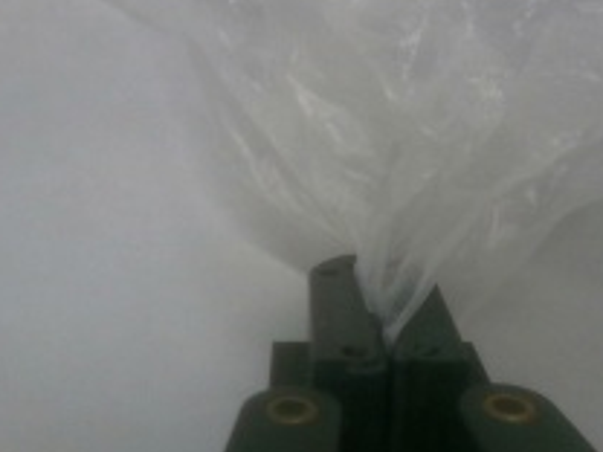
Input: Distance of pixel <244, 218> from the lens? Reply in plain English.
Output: Its depth is about 4.5 inches.
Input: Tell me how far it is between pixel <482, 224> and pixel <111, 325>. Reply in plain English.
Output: About 2.9 inches apart.
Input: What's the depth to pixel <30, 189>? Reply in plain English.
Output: Around 5.4 inches.
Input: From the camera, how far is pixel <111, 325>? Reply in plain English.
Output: I'd say 5.0 inches.
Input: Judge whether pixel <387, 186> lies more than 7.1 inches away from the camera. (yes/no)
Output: No
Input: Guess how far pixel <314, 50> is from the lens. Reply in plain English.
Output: Pixel <314, 50> sits about 4.9 inches away.
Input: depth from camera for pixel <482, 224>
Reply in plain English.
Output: That's 4.1 inches.
